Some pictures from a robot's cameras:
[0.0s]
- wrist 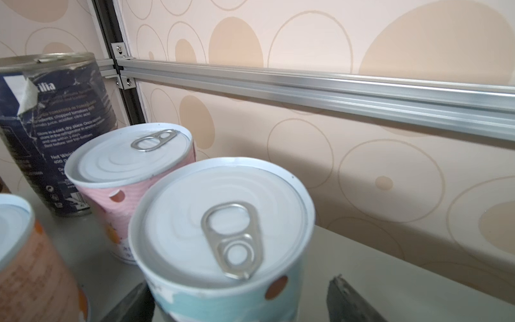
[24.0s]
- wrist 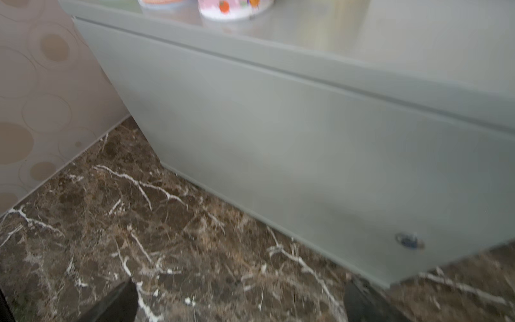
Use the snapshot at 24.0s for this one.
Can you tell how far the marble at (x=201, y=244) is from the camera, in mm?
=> 429
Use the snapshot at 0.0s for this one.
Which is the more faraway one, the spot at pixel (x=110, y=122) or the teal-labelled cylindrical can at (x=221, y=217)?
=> spot at pixel (x=110, y=122)
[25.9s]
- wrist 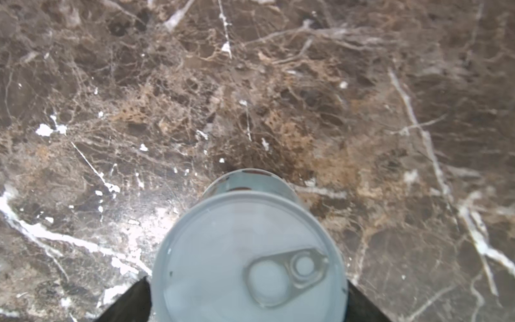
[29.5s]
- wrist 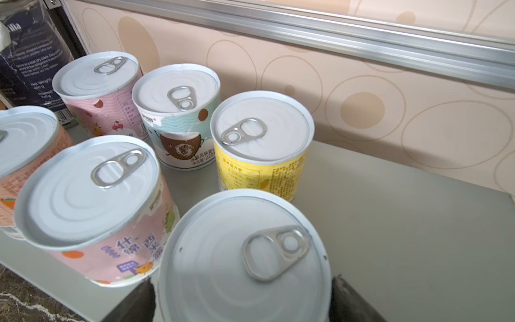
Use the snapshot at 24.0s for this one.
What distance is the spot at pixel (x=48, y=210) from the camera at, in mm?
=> 480
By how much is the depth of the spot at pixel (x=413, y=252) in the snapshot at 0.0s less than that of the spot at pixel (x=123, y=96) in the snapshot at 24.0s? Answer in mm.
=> 95
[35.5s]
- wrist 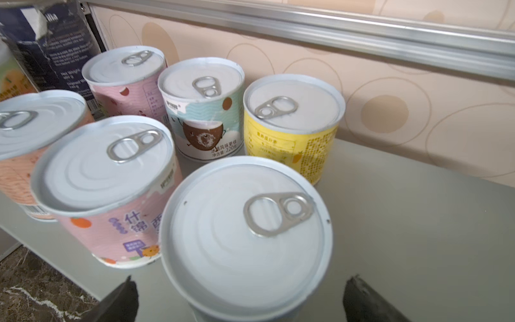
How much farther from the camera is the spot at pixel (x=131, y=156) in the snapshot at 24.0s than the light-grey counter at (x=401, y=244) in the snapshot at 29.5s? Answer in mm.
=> 397
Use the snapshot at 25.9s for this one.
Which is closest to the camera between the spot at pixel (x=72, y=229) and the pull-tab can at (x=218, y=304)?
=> pull-tab can at (x=218, y=304)
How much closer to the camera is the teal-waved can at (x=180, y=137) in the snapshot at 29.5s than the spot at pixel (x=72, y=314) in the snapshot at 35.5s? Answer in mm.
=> 219
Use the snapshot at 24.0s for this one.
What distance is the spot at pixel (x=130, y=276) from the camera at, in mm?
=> 396
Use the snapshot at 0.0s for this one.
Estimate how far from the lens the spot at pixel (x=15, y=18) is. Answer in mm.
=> 344
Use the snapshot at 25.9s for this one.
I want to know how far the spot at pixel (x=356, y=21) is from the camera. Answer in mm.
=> 131
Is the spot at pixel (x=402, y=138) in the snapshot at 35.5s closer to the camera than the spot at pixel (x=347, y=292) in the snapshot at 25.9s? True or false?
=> False
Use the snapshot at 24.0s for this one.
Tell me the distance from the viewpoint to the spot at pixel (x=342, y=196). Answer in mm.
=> 260
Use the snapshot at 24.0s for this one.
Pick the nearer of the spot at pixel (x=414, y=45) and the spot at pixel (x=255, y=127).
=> spot at pixel (x=414, y=45)
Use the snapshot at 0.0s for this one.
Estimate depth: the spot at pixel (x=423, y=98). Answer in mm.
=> 182
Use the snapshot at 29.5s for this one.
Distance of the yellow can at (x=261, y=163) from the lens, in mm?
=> 136
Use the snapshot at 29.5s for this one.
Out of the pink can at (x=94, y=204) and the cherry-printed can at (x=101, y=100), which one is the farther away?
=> cherry-printed can
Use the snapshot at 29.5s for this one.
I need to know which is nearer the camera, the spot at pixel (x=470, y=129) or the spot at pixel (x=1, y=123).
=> spot at pixel (x=1, y=123)
